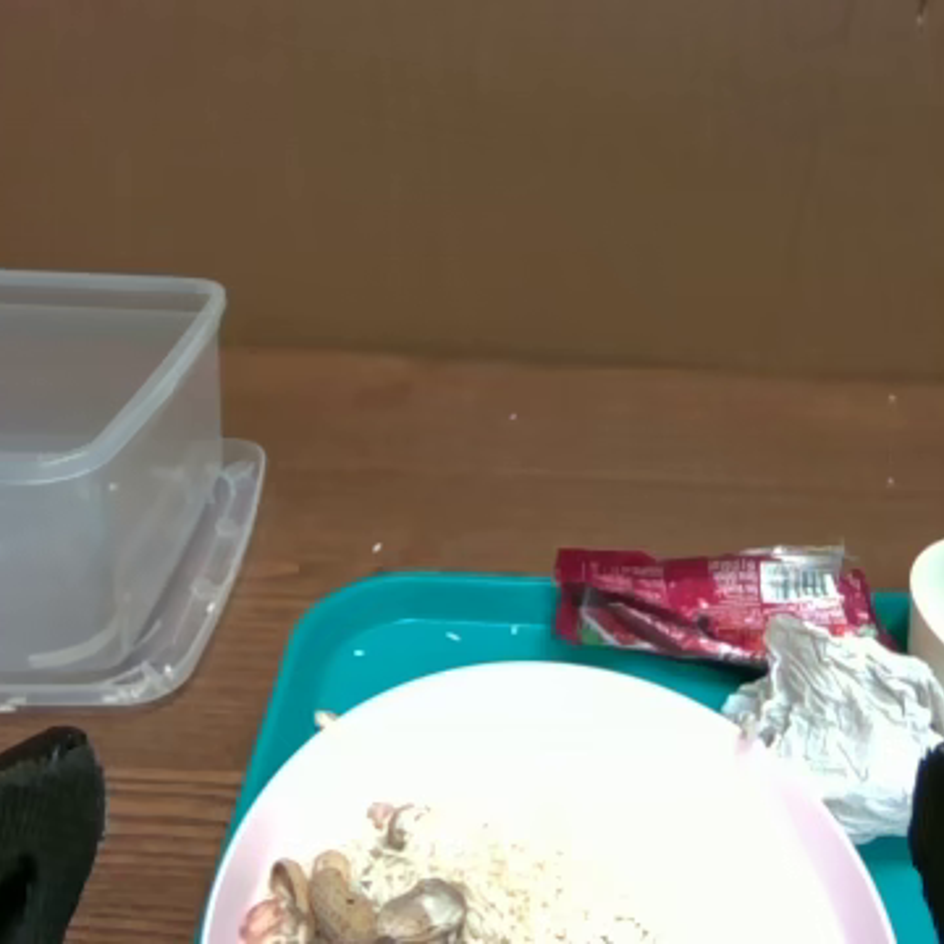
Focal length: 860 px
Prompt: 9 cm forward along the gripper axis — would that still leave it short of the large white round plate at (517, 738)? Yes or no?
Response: yes

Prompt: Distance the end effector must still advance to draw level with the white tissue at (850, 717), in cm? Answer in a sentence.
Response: Along the tool axis, the white tissue at (850, 717) sits beyond the tool tip by 14.5 cm.

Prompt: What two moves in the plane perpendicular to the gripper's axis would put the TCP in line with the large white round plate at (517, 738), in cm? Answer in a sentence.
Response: Aligning the claw with the large white round plate at (517, 738) in the end effector's frame takes 0.2 cm right and 13.8 cm down.

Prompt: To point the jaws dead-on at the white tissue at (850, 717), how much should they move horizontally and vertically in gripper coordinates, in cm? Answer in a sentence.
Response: The in-plane displacement from the gripper axis to the white tissue at (850, 717) amounts to 11.2 cm right and 12.2 cm down.

